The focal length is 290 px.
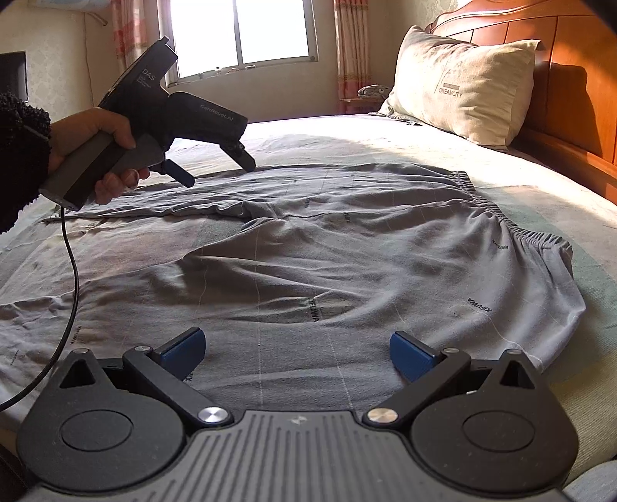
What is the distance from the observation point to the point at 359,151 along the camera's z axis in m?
0.532

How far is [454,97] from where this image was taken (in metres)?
0.621

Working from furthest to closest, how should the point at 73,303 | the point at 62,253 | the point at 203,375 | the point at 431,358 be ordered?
the point at 62,253
the point at 73,303
the point at 203,375
the point at 431,358

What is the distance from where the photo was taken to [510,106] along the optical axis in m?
0.487

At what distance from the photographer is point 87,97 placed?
1.722m

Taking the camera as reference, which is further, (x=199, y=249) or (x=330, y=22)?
(x=330, y=22)

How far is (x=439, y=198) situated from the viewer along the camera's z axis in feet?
0.966

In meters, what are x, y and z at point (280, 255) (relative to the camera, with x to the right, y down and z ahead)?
(-0.016, -0.008, 0.237)

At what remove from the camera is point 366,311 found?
0.582 feet

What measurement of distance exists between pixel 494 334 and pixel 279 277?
0.154 metres

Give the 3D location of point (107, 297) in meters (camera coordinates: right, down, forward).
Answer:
(-0.163, 0.027, 0.205)

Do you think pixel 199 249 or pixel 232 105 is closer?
pixel 199 249

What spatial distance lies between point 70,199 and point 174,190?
0.940ft

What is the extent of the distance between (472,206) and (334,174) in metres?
0.213

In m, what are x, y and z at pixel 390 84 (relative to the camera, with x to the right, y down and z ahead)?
(0.796, -1.582, 2.073)

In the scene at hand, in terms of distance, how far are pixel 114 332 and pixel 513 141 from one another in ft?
3.021

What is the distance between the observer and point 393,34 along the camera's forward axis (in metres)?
1.794

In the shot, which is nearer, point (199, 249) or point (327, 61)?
point (199, 249)

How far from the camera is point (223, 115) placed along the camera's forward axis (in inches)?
9.40

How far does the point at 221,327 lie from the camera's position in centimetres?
17.7

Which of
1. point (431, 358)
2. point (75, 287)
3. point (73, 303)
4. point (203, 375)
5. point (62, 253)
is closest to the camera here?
point (431, 358)

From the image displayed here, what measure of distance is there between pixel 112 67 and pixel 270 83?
1579 millimetres

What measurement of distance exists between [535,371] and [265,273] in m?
0.184
